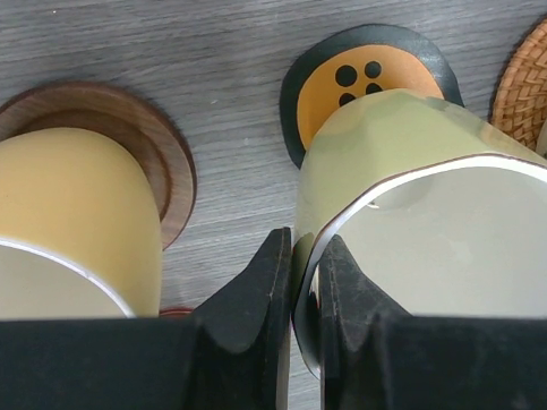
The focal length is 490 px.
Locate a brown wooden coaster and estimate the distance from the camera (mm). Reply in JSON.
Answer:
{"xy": [114, 116], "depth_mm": 202}

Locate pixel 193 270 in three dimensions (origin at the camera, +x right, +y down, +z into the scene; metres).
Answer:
(-0.040, 0.032, 0.251)

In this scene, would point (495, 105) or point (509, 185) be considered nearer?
point (509, 185)

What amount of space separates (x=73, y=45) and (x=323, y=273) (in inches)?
5.78

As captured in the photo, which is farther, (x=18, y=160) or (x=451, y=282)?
(x=451, y=282)

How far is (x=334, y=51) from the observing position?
0.204 m

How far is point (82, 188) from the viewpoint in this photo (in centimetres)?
14.4

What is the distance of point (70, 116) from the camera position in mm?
200

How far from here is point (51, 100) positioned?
197 millimetres

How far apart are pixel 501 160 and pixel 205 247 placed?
165 mm

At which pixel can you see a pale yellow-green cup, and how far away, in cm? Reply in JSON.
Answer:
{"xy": [444, 191], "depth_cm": 18.4}

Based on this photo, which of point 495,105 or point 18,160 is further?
point 495,105

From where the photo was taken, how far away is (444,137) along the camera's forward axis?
0.395 ft

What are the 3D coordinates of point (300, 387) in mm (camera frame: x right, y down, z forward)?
(17, 110, 300)

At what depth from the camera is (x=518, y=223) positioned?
14.8 cm

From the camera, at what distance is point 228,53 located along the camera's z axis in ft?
0.663

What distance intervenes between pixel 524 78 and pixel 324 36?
97 millimetres

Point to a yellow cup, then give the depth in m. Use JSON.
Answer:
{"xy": [25, 214], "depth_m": 0.119}

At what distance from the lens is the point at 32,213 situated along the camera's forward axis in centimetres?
12.1

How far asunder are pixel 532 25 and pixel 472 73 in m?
0.034
